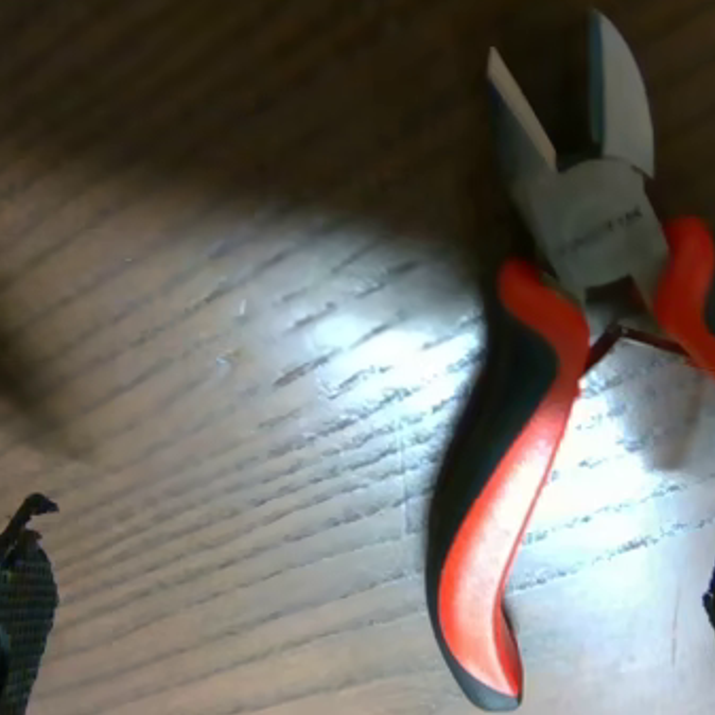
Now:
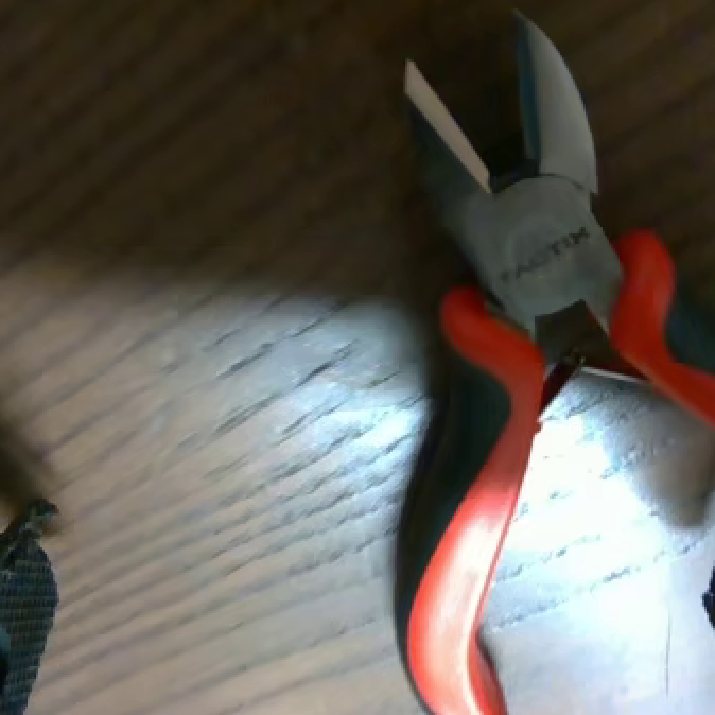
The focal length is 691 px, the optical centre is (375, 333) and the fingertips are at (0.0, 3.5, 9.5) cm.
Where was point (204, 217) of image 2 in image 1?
[288, 180]
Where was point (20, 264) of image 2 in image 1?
[115, 211]
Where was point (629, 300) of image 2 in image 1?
[673, 278]
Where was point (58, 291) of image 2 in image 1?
[146, 240]
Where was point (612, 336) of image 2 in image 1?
[654, 311]
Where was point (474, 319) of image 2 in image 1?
[529, 287]
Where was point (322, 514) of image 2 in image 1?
[366, 468]
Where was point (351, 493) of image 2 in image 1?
[395, 449]
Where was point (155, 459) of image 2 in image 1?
[216, 406]
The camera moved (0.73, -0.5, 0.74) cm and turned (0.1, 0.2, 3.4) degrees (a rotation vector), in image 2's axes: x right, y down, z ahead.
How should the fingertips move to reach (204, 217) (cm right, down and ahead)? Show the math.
Same point in image 1: (288, 180)
Lens distortion: small
Corrected for the turn = (288, 180) rotated by (-0.1, -0.2, -3.4) degrees = (277, 187)
Shift in x = 277 - 204 = 73 px
Pixels from centre = 277 - 375 = -98 px
Depth = (focal length × move right - pixels from centre × move ahead) / shift = (691 × 0.73 - (-98) × 0.74) / 73 = (504.43 - (-72.52)) / 73 = 576.95 / 73 = 7.9 cm
Right of the camera = (x - centre x) × depth / focal length = (204 - 375) × 7.9 / 691 = -2.0 cm
Down from the camera = (y - centre y) × depth / focal length = (217 - 333) × 7.9 / 691 = -1.3 cm
Offset = (right, down, depth) - fingertips = (-2.0, -1.3, 7.9) - (0.0, 3.5, 9.5) = (-2.0, -4.8, -1.6) cm
If I closed now, would that point be between the fingertips? no
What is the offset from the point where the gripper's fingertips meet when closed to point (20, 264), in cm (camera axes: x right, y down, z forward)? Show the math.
Same point in image 1: (115, 211)
Lens distortion: small
Corrected for the turn = (115, 211) rotated by (-0.1, -0.2, -3.4) degrees = (106, 228)
Shift in x = 106 - 20 = 86 px
Pixels from centre = 106 - 375 = -269 px
Depth = (focal length × move right - pixels from centre × move ahead) / shift = (691 × 0.73 - (-269) × 0.74) / 86 = (504.43 - (-199.06)) / 86 = 703.49 / 86 = 8.2 cm
Right of the camera = (x - centre x) × depth / focal length = (20 - 375) × 8.2 / 691 = -4.2 cm
Down from the camera = (y - centre y) × depth / focal length = (264 - 333) × 8.2 / 691 = -0.8 cm
Offset = (right, down, depth) - fingertips = (-4.2, -0.8, 8.2) - (0.0, 3.5, 9.5) = (-4.2, -4.3, -1.3) cm
If I closed now, would that point be between the fingertips? no
